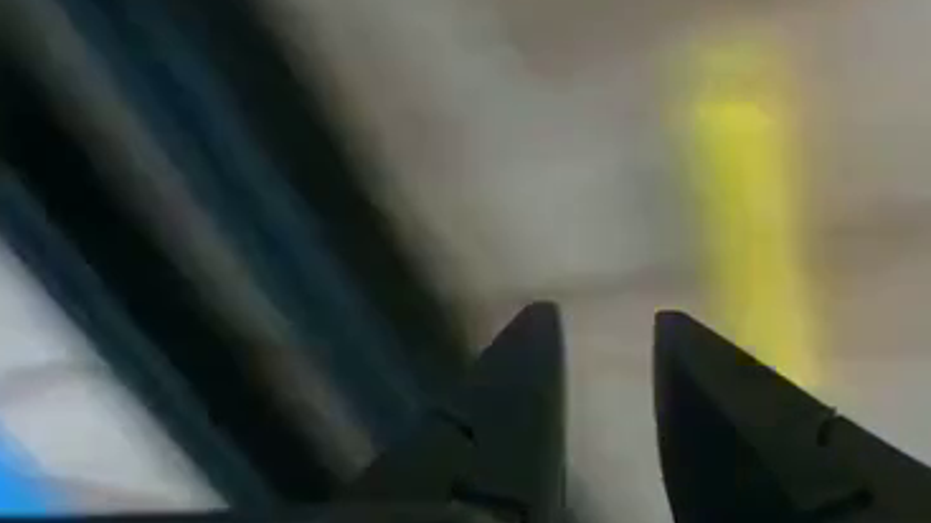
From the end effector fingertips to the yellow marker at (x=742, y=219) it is 26 millimetres.
